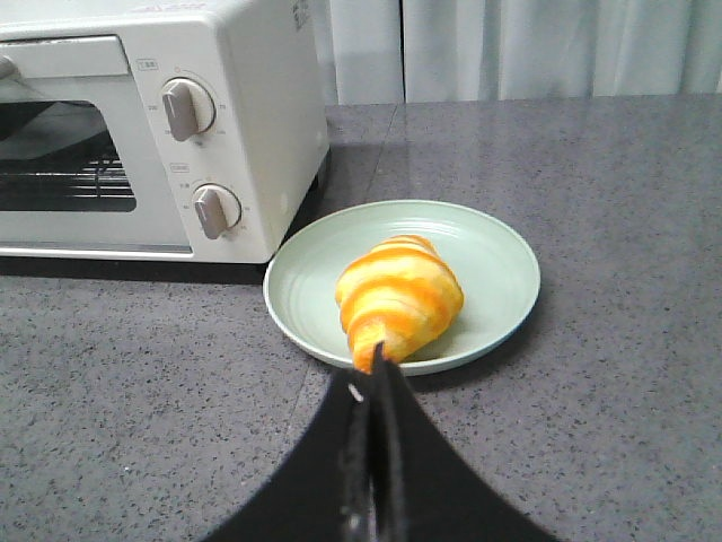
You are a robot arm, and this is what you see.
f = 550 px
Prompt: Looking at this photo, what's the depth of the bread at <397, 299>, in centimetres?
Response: about 32.7 cm

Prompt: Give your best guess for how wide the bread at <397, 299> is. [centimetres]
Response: about 7.9 cm

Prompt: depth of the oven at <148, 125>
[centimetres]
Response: about 37.1 cm

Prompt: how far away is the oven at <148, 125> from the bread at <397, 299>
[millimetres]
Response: about 202 mm

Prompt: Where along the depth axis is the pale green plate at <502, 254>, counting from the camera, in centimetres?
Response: about 42.5 cm

